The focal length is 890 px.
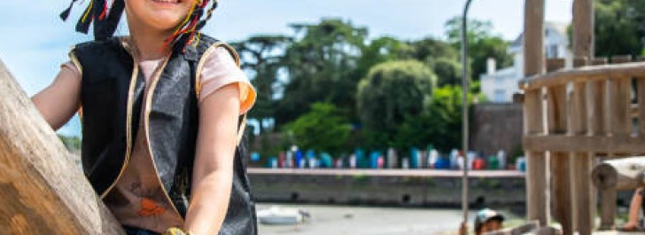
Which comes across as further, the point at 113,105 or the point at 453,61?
the point at 453,61

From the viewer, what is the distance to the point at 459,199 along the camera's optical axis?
4150 cm

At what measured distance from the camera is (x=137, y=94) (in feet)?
6.26

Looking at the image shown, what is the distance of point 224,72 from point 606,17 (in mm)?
51162

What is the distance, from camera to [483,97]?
180ft

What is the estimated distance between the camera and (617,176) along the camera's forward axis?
5.07 metres

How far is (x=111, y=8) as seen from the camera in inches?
85.0

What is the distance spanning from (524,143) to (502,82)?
189 ft

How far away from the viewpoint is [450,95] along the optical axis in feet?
173

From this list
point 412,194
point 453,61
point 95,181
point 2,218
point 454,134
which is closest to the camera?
point 2,218

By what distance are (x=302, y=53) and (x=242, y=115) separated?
220ft

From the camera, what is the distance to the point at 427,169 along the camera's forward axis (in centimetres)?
4938

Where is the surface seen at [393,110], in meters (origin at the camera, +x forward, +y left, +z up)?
(53.78, -4.29, 0.43)

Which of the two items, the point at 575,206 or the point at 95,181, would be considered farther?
the point at 575,206

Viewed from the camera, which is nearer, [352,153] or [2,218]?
[2,218]

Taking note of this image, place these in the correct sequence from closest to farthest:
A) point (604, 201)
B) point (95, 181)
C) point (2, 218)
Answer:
point (2, 218), point (95, 181), point (604, 201)

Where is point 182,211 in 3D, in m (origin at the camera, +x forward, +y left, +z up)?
(1.90, 0.30, -0.20)

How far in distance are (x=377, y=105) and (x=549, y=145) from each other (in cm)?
4743

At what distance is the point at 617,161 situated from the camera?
526cm

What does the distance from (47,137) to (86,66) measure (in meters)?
0.46

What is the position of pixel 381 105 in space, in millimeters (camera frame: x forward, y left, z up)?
(54365, -3584, 763)

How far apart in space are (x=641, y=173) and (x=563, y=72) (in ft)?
5.38

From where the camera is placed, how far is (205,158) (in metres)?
1.85
